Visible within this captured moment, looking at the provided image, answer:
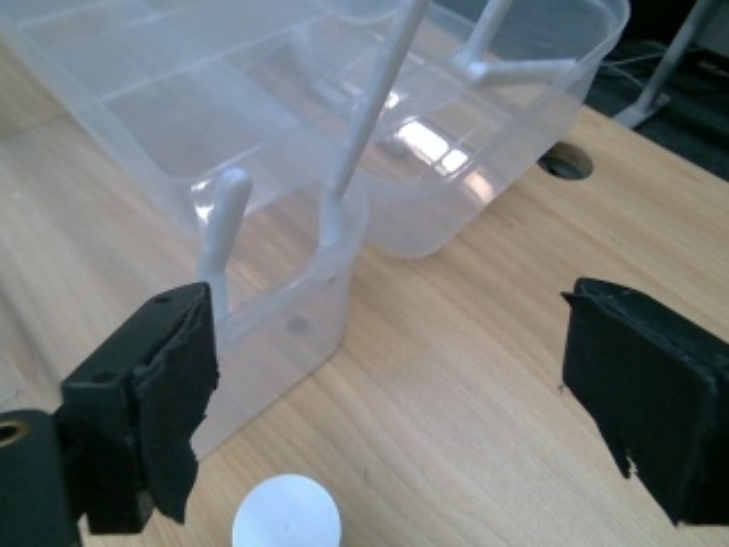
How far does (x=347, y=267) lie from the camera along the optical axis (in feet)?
0.697

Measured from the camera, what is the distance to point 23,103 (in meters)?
0.401

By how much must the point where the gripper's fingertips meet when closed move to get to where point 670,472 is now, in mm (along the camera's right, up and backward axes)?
(38, -22, 42)

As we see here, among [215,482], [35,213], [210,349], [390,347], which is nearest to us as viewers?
[210,349]

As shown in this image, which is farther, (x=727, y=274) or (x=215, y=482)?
(x=727, y=274)

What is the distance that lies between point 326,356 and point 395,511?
8.7 cm

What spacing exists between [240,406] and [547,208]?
0.264 meters

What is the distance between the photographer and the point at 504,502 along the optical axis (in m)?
0.246

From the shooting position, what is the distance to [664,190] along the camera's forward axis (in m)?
0.399

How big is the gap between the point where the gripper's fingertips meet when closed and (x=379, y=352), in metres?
0.181

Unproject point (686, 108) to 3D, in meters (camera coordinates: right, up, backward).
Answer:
(1.063, 0.546, -1.657)

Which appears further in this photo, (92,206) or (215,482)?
(92,206)

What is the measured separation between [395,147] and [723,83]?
6.289ft

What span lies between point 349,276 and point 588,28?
216mm

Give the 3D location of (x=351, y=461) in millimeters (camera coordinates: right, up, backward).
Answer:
(-7, -95, -251)

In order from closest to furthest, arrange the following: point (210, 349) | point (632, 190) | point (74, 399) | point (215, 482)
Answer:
point (74, 399) < point (210, 349) < point (215, 482) < point (632, 190)

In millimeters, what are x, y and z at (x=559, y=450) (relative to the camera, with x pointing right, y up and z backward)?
(103, -93, -264)

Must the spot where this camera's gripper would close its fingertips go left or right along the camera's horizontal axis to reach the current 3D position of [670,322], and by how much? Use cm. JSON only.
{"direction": "right", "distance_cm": 4.2}

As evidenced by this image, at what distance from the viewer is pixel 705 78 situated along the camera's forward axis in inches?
69.77

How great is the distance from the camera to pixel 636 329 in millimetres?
77

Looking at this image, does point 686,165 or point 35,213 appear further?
point 686,165

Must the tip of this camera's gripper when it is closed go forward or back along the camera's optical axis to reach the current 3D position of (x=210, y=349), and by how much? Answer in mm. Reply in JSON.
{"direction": "back", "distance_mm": 23}

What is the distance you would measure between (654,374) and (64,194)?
1.238 ft

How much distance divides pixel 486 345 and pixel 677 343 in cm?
23.1

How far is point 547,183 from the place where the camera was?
392mm

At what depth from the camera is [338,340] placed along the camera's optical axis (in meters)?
0.281

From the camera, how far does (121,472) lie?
6.4 cm
